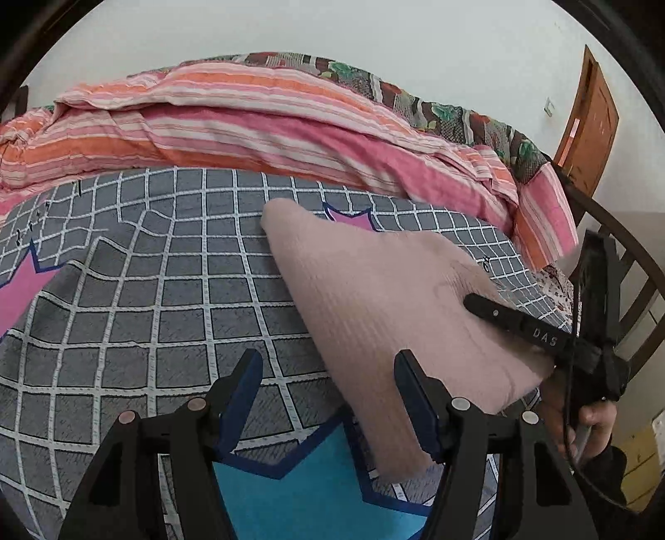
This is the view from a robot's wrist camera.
**For this photo, is the pale pink ribbed knit garment located at (387, 298) or the surface at (128, 177) closer to the camera?**
The pale pink ribbed knit garment located at (387, 298).

**Can you tell how far the surface at (345, 192) is from the camera, in centimeters?**
38.0 centimetres.

**Camera-to-grey checked bedsheet located at (166, 291) range, in centimeters?**
18.8 centimetres.

**distance from camera to the surface at (248, 231), in centimeters?**
30.0 centimetres.

**Say whether the surface at (231, 320) sits closer to the lens than the surface at (397, 175) does.**
Yes.

**is the camera less than 43 centimetres away from the surface at (282, 324)**
Yes.

**Calculate the distance from the grey checked bedsheet located at (166, 291) to the surface at (397, 175). I need it in centimeters.**
39.9 centimetres.

